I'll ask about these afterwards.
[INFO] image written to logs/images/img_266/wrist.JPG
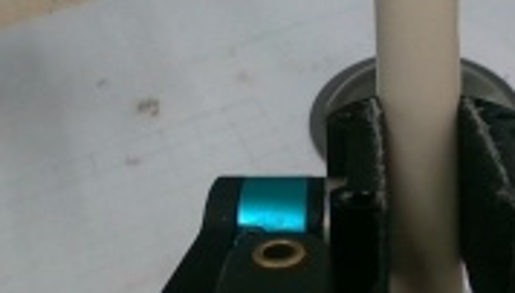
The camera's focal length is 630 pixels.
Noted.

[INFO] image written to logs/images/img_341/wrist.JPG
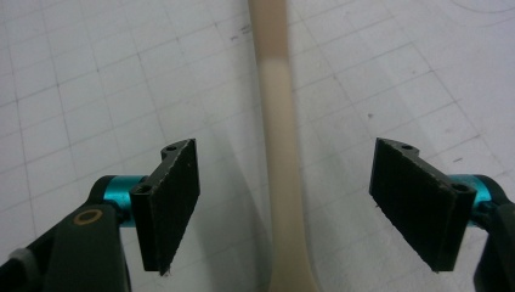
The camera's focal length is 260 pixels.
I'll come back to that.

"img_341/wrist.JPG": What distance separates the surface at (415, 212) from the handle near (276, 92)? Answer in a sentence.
They're about 3.3 inches apart.
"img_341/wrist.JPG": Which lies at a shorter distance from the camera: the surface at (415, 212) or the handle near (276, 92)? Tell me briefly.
Going with the surface at (415, 212).
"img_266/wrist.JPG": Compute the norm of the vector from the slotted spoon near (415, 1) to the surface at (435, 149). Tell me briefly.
Close to 0.8 inches.
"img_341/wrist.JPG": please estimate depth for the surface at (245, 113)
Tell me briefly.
5.4 inches from the camera.
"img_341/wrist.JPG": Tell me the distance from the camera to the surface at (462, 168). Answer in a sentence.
I'd say 4.8 inches.
